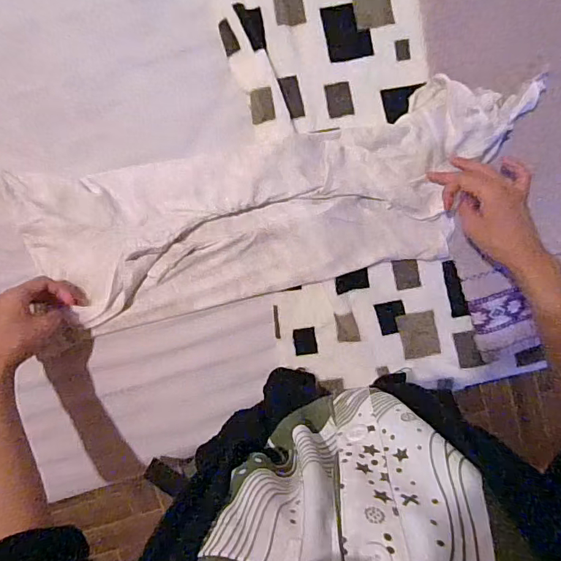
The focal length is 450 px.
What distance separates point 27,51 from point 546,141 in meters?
0.59

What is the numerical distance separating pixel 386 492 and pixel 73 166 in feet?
1.52

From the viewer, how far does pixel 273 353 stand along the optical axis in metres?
0.55

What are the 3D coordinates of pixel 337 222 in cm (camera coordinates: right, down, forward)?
(6.6, -6.6, 51.9)

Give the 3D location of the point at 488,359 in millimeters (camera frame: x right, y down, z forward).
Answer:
(263, 100, 560)

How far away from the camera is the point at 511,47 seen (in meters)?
0.51

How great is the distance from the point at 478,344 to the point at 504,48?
1.127 ft

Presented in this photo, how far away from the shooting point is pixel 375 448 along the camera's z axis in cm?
27.3

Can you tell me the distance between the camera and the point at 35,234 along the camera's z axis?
511mm

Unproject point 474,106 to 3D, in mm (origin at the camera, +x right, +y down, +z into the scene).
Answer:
(209, -186, 488)

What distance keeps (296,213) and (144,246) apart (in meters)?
0.18

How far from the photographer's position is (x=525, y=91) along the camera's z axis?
1.677 feet

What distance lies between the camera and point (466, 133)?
49.6 cm

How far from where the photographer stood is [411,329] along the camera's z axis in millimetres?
554

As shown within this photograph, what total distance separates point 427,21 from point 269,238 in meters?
0.30

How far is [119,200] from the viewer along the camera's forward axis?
1.683 feet

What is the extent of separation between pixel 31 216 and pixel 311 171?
0.32m

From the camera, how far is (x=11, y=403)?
1.385 feet
